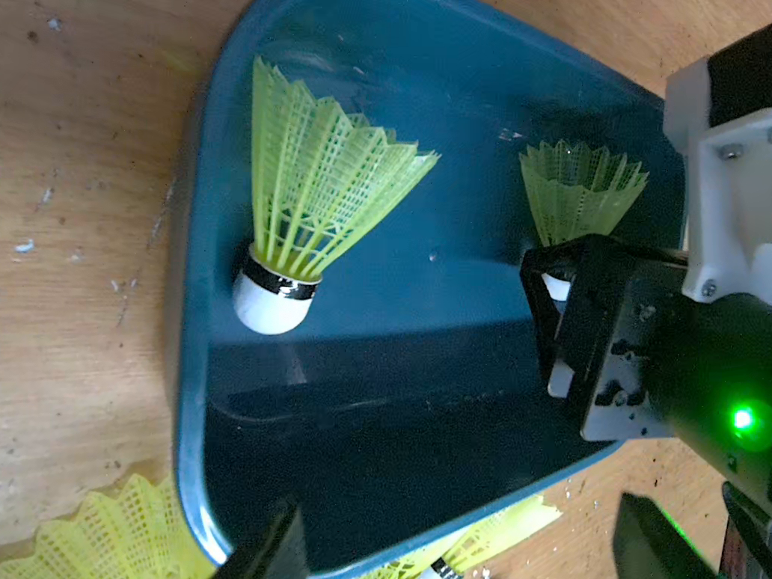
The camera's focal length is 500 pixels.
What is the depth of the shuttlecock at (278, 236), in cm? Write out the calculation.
True size ~ 7.5 cm
Edges: (237, 313), (345, 112)
Size in the image = sqrt((345 - 237)**2 + (313 - 112)**2) = 228 px
Distance = focal length * true size / size in the image = 500 * 7.5 / 228 = 16.4 cm
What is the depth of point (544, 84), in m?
0.214
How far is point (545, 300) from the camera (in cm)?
23.4
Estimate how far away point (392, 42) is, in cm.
17.9
